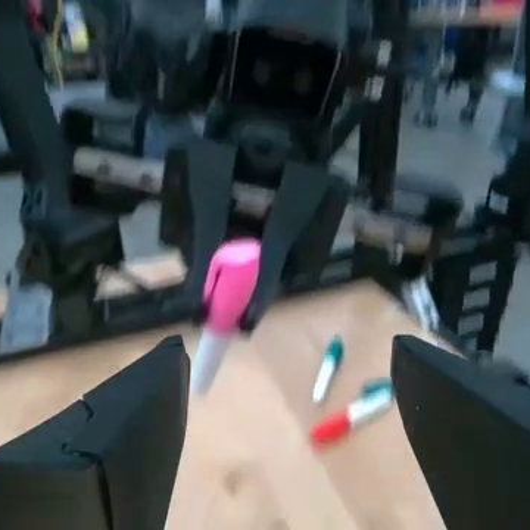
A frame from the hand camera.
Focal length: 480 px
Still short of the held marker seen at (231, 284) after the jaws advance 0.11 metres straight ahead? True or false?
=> False
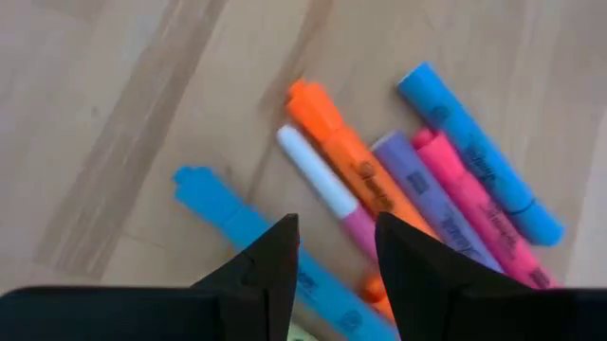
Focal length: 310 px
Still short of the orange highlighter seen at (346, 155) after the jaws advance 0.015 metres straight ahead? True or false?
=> True
